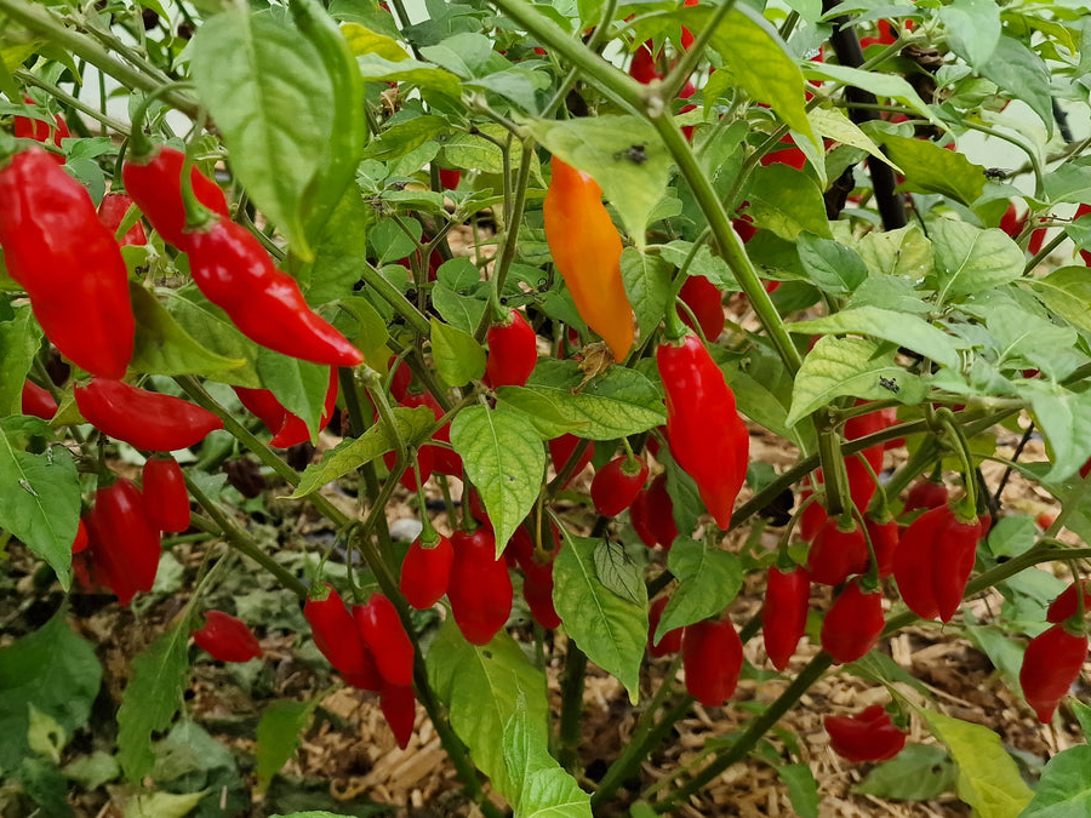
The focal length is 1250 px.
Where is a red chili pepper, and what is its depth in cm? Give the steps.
Location: (63, 262)
Endpoints: (15, 154), (120, 377)
Span in pixels = sqrt((120 - 15)^2 + (377 - 154)^2) = 246 px
True span: about 5.4 cm
Distance = focal length * true span / span in pixels = 1250 * 5.4 / 246 = 27.4 cm
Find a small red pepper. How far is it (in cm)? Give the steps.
Location: (144, 416)
Endpoints: (75, 398), (217, 429)
Span in pixels = sqrt((217 - 75)^2 + (429 - 398)^2) = 145 px
True span: about 4.5 cm
Distance = focal length * true span / span in pixels = 1250 * 4.5 / 145 = 38.8 cm
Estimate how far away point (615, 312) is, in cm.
35.8
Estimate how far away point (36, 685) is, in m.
0.588
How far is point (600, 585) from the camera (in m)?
0.428
